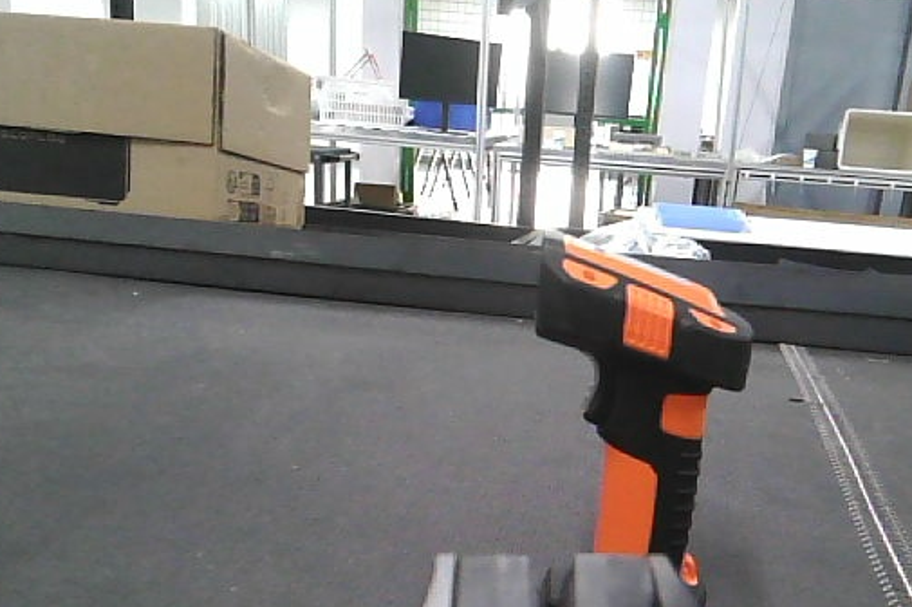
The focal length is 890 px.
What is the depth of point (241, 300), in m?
1.01
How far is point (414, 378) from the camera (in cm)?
78.6
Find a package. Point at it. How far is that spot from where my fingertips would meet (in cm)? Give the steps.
Where the fingertips would meet: pixel (550, 603), depth ≈ 12.0 cm
Package: pixel (100, 114), depth ≈ 104.6 cm
Ahead = object depth - fingertip depth = 104.6 - 12.0 = 92.6 cm
Right of the fingertips ≈ -52.4 cm
Down from the fingertips ≈ -34.2 cm
Straight-line distance = sqrt(ahead^2 + right^2 + down^2) = sqrt(92.6^2 + (-52.4)^2 + (-34.2)^2) = 111.8 cm
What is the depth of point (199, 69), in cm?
101.9
